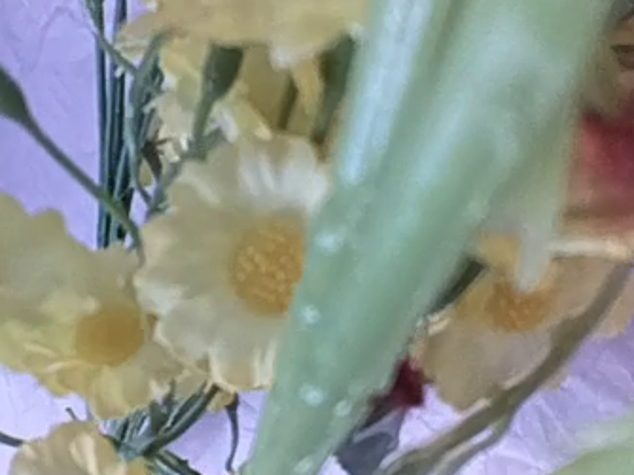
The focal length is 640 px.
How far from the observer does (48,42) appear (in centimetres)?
19.1

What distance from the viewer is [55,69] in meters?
0.190

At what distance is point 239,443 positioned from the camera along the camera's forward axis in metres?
0.154

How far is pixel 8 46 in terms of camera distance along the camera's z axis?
212mm

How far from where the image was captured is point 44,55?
19.4 cm
